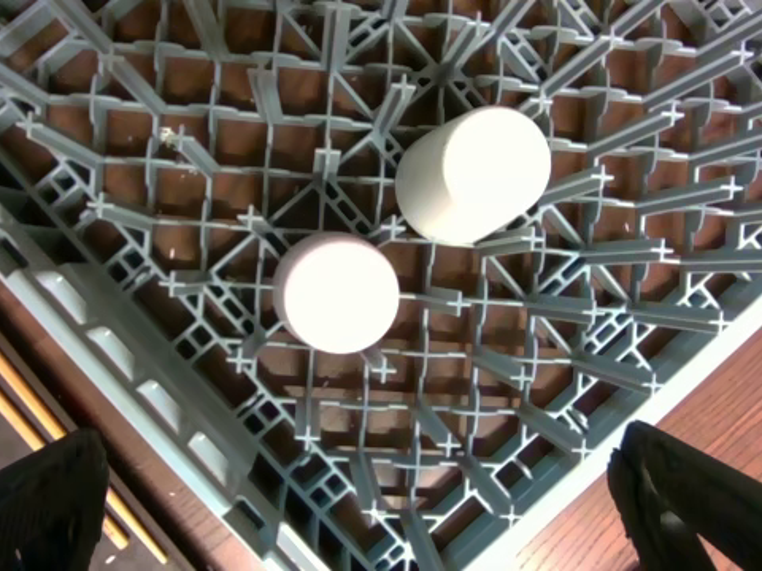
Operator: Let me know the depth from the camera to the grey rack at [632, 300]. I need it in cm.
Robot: Maybe 35.9 cm.
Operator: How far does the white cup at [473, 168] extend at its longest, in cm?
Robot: close to 9.0 cm
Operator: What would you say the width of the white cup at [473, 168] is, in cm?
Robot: That'd be about 6.1 cm.
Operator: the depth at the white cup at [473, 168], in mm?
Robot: Close to 258 mm.
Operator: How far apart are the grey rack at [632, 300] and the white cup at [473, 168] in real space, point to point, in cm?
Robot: Approximately 18.3 cm.
